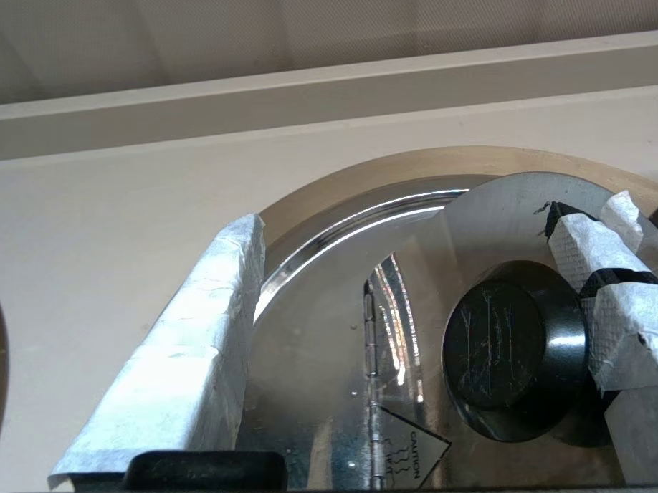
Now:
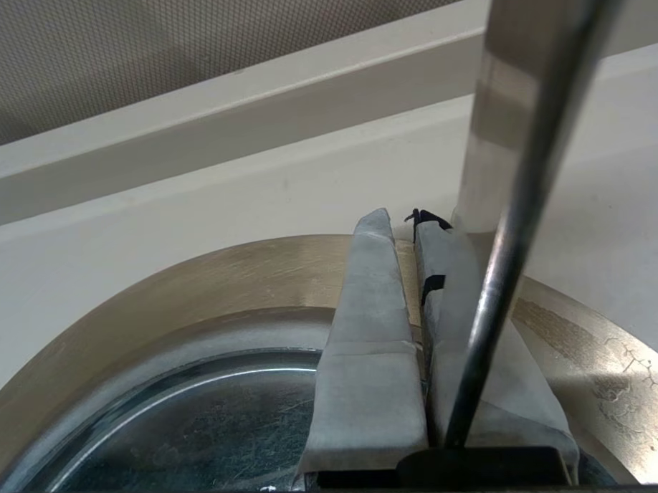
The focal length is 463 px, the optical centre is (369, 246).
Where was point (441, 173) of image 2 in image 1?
[619, 102]
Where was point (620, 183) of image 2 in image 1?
out of view
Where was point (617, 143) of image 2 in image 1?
out of view
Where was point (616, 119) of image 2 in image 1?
out of view
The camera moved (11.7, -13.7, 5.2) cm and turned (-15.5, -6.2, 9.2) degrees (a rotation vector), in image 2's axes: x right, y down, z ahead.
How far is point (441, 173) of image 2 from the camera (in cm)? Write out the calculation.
Match in image 1: (619, 102)
Lens distortion: small
Corrected for the turn = (619, 102) rotated by (15.5, 6.2, -9.2) degrees = (690, -124)
Parallax in y = -124 - 173 = -297 px
Pixels from centre = -124 - 246 = -370 px
Depth = (focal length * move down - pixels from centre * move ahead) / parallax = (463 * (-13.7) - (-370) * 5.2) / (-297) = (-6343.1 - (-1924)) / (-297) = -4419.1 / (-297) = 14.9 cm
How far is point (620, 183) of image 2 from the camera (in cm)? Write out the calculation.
Match in image 1: out of view, so can't triangulate
Depth: about 13.3 cm
